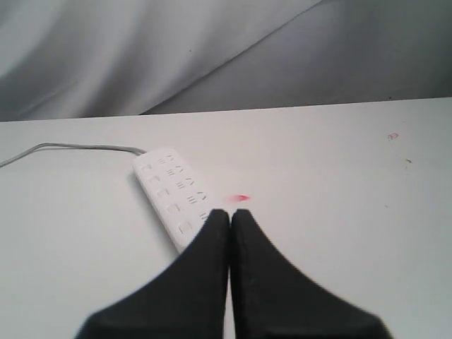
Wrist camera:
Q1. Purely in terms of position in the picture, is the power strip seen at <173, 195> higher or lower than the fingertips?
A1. The power strip seen at <173, 195> is higher in the picture.

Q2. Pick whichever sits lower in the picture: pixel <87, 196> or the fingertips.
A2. In the picture, the fingertips appear lower than pixel <87, 196>.

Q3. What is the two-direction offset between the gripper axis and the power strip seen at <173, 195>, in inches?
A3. Move 2.6 in to the left and 5.3 in down.

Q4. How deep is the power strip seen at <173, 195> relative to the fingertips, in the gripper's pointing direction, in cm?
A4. The power strip seen at <173, 195>: 30.5 cm.

